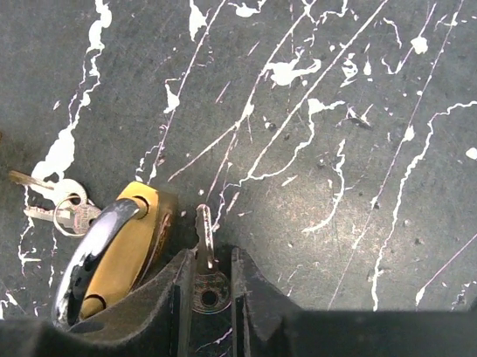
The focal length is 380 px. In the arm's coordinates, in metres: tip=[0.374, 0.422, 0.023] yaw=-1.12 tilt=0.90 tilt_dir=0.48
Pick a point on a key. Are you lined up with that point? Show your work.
Key: at (210, 298)
Spot straight below the gripper: (212, 257)
Error right in the picture ~ 0.000 m
Error up in the picture ~ -0.017 m
Picture right, in the arm's axes = (cos(yaw), sin(yaw)) = (cos(-1.12), sin(-1.12)) = (0.436, -0.900)
Picture up, in the arm's axes = (-sin(yaw), cos(yaw)) = (0.900, 0.436)
Move = error right * picture right + error up * picture up = 0.000 * (0.436, -0.900) + (-0.017) * (0.900, 0.436) = (-0.015, -0.007) m
Goal = tip + move = (0.374, 0.422) + (-0.015, -0.007) = (0.359, 0.415) m
Distance to move = sqrt((-0.015)**2 + (-0.007)**2) = 0.017 m
Lined up (within 0.02 m)? 0.017 < 0.02, so yes
